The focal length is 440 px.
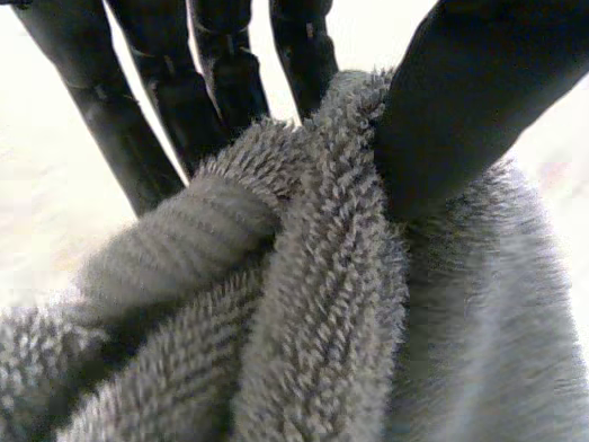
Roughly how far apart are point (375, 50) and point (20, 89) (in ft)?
1.836

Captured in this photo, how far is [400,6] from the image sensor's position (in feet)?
2.613

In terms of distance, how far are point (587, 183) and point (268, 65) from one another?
0.613 metres

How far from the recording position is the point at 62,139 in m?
0.620

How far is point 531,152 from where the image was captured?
31.34 inches

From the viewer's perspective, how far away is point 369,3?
30.71 inches

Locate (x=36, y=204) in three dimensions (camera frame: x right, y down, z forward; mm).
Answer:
(-350, -22, 589)

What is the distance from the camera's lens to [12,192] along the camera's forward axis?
0.585 metres

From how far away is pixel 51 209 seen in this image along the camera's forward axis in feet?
1.941

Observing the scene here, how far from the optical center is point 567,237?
0.774 meters

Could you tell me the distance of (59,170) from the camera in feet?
1.987

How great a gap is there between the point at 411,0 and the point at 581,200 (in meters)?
0.474

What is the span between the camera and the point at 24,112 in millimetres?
611

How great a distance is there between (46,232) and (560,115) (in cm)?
89.4

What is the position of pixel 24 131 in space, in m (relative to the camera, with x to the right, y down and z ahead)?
(-0.378, -0.125, 0.606)

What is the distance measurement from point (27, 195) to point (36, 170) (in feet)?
0.120

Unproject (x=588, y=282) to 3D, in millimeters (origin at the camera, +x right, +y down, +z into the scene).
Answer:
(465, 97, 705)
